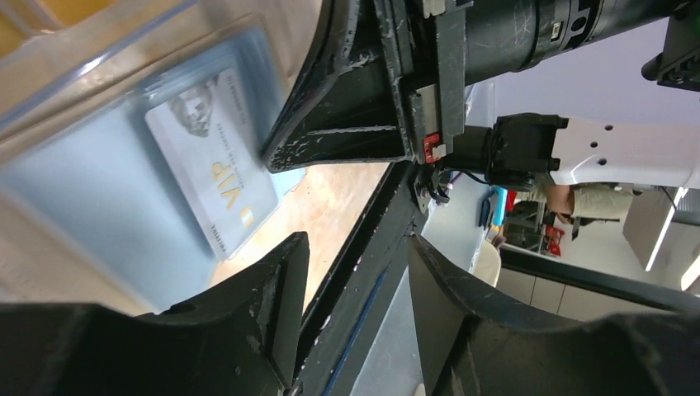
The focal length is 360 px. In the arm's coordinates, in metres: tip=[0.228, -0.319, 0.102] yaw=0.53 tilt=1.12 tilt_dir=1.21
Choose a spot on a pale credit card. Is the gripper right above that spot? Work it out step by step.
Pale credit card: at (200, 125)
Spot straight below the gripper: (230, 213)
Offset right in the image ≈ -0.011 m
Offset up in the image ≈ 0.046 m
Image right, in the arm's axes = (cos(yaw), sin(yaw)) = (cos(0.53), sin(0.53)) = (0.863, 0.506)
Image up, in the arm's axes = (-sin(yaw), cos(yaw)) = (-0.506, 0.863)
Move = offset right * image right + offset up * image up = -0.011 * (0.863, 0.506) + 0.046 * (-0.506, 0.863) = (-0.033, 0.034) m
New position = tip + move = (0.228, -0.319) + (-0.033, 0.034) = (0.195, -0.285) m
Length of the move = sqrt((-0.033)^2 + 0.034^2) = 0.047 m
Lined up (within 0.02 m)? 0.047 >= 0.02, so no
